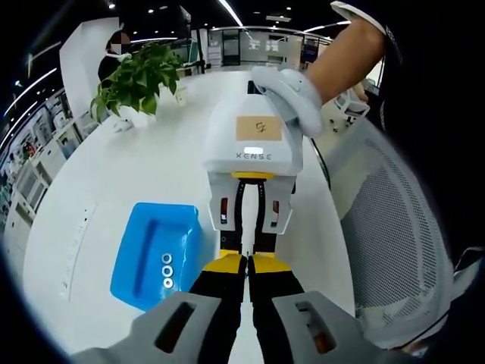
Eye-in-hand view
hey, quick one: if someone slid the tan label over to the blue container seen at (161, 229), would it be getting closer to the camera or farther from it? farther
Image-space vertical direction needed to move the tan label onto the blue container seen at (161, 229): up or down? down
For a robot that picked up the blue container seen at (161, 229), which way would it carry it to reach the tan label, left or right in the frame? right
